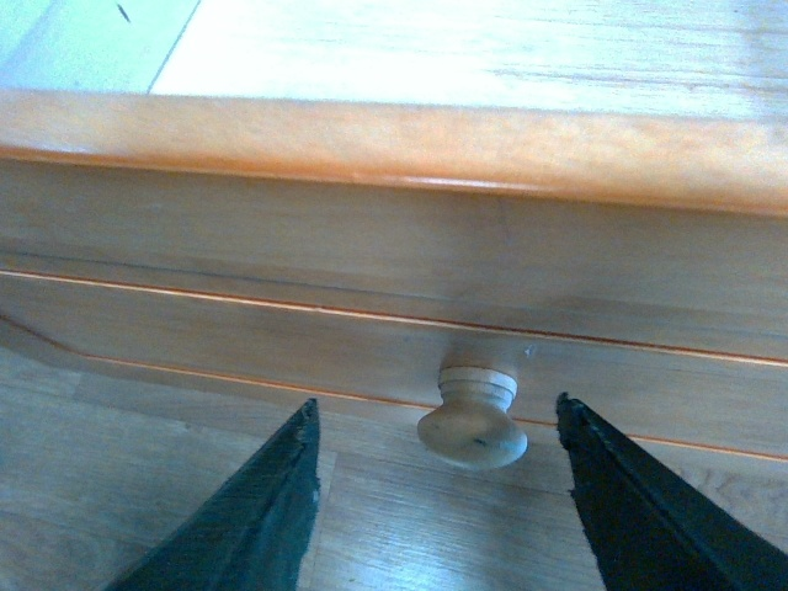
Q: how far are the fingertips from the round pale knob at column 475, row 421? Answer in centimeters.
1.1 cm

